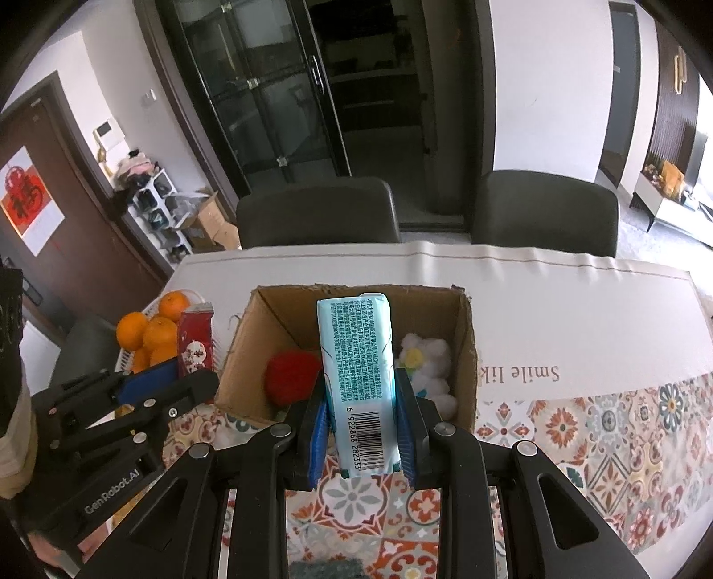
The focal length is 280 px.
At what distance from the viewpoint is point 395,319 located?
306mm

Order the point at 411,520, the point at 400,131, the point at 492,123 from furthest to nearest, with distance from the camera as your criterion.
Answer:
the point at 400,131 > the point at 492,123 > the point at 411,520

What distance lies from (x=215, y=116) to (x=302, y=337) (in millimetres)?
1509

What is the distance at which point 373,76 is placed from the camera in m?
2.076

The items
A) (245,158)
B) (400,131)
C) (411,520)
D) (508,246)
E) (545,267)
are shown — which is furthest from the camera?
(400,131)

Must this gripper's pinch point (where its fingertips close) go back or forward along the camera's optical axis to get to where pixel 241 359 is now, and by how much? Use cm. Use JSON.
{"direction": "forward", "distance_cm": 14.6}

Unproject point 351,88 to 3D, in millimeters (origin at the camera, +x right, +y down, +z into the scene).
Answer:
(-94, -2298, 2226)

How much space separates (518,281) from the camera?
1.384ft

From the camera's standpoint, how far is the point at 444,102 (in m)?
1.042

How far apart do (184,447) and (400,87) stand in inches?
123.82

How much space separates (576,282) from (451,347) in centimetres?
32.2

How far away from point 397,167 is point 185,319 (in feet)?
7.568

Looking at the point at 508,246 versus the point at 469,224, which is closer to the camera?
the point at 508,246

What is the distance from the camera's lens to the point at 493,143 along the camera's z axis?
96.7 centimetres

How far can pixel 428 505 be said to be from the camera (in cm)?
26.2

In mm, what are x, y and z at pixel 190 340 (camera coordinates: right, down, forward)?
(-100, 20, 139)

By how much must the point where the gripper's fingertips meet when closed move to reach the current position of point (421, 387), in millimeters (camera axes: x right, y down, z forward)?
(66, 52, 157)

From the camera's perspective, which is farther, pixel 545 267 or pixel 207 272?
pixel 207 272

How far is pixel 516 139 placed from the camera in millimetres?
917

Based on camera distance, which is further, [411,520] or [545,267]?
[545,267]

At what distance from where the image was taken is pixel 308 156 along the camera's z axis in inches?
51.83

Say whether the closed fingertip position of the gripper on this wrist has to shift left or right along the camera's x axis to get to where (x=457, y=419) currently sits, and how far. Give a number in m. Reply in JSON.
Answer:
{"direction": "right", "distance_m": 0.093}

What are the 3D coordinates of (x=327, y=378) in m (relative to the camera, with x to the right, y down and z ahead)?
(-0.012, 0.025, 0.095)

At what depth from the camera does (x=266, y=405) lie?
31.9 centimetres

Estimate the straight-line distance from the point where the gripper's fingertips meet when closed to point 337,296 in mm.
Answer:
167

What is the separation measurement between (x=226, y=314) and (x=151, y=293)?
71.62 inches

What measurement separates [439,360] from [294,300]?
17.6cm
